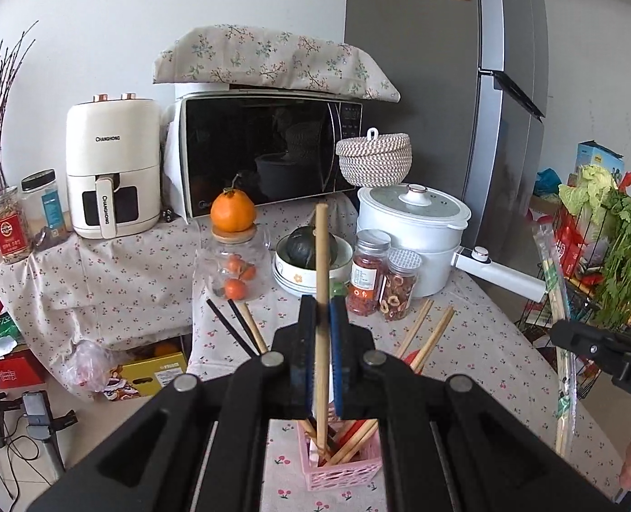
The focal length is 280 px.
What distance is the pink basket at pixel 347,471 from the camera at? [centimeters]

19.7cm

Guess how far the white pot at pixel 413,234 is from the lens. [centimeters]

45.4cm

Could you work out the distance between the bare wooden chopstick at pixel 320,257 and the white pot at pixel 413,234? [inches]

14.2in

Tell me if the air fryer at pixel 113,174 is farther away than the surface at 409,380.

yes

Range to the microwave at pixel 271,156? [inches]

22.8in

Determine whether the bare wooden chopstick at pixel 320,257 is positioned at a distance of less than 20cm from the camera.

yes

